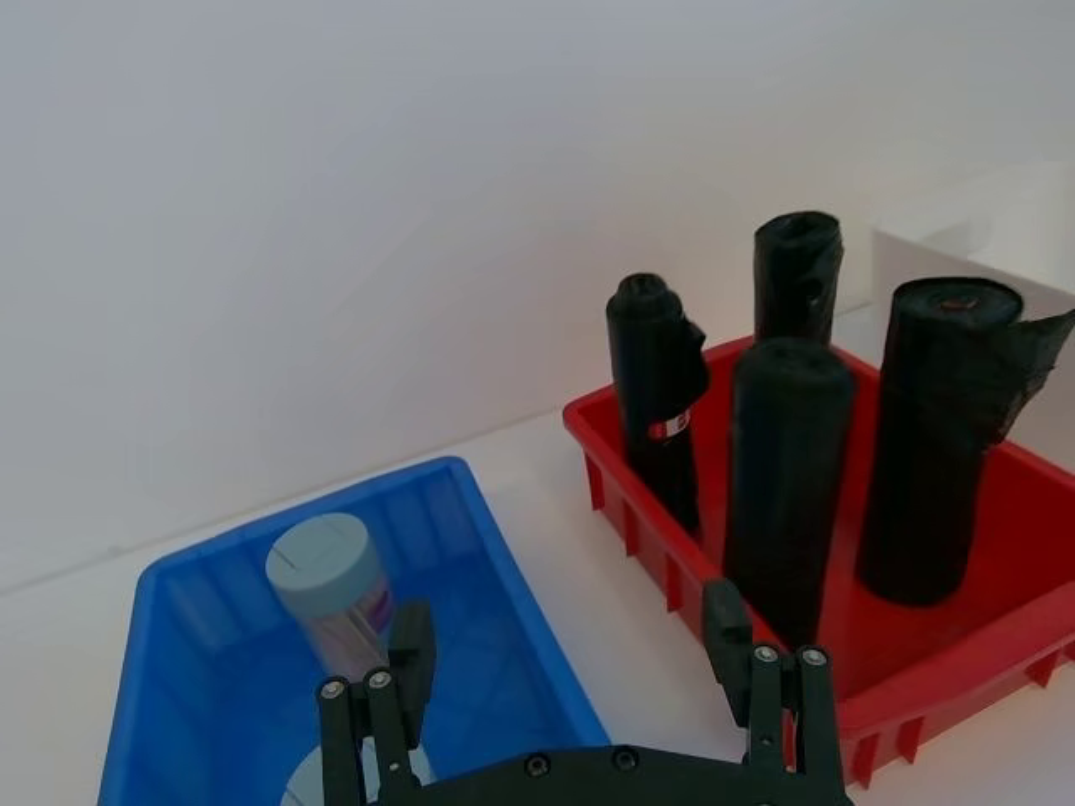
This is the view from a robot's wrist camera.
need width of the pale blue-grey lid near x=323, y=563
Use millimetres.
Approx. 46 mm.

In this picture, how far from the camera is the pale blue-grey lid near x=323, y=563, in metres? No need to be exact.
Approx. 0.30 m.

